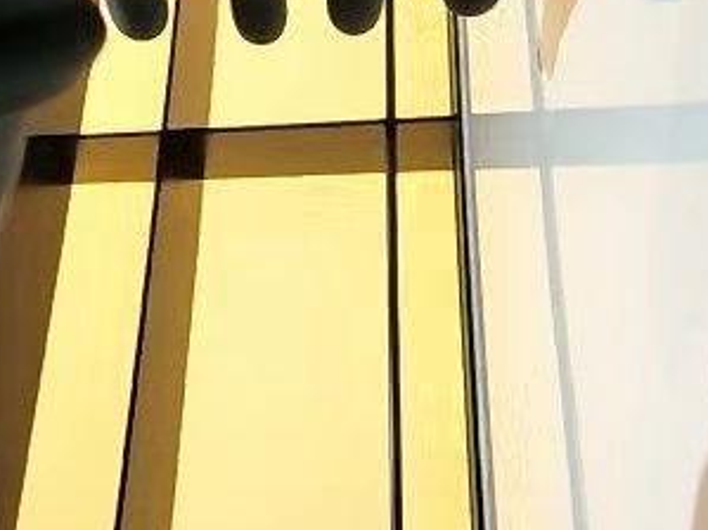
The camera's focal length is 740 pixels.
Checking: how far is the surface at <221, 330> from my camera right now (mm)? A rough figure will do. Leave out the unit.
696

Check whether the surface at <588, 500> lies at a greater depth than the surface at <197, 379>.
Nope

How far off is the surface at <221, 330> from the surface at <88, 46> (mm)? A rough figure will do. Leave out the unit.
647

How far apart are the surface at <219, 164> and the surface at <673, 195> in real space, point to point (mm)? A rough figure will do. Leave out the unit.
644

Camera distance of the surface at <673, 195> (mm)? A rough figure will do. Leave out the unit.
141

